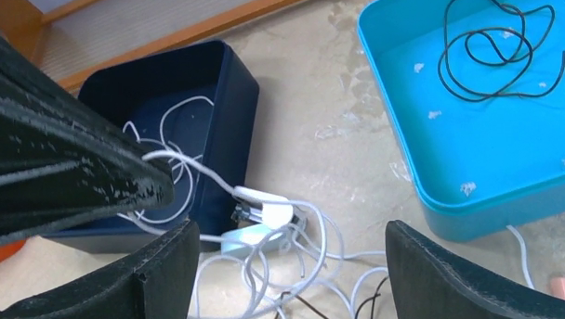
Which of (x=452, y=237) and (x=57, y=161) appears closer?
(x=57, y=161)

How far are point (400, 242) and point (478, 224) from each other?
0.14 meters

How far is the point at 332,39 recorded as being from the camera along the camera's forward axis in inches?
15.73

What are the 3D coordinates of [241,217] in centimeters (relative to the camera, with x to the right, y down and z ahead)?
(-3.3, 4.7, 32.4)

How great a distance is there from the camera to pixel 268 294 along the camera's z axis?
0.30 metres

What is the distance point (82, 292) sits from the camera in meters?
0.08

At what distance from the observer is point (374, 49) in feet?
1.16

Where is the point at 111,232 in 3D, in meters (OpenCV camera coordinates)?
(-0.136, 0.058, 0.321)

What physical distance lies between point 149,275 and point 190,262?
3.8 centimetres

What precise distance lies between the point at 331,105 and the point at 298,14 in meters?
0.13

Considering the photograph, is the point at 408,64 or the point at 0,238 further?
the point at 408,64

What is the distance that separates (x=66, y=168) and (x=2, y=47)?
4.3cm

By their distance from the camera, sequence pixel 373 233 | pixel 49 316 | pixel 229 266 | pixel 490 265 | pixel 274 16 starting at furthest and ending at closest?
pixel 274 16
pixel 229 266
pixel 373 233
pixel 490 265
pixel 49 316

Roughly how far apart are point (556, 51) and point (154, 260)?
322 mm

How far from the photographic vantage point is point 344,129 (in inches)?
13.55

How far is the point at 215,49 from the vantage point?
1.274 ft

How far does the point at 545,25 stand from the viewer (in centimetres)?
30.8

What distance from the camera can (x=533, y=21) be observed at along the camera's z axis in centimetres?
31.3

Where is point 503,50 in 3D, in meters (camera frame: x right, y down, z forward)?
(0.172, -0.085, 0.313)

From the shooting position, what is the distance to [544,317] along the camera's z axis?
0.189 feet

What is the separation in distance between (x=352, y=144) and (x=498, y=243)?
133 millimetres

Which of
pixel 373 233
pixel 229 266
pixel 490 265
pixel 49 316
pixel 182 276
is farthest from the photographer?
pixel 229 266
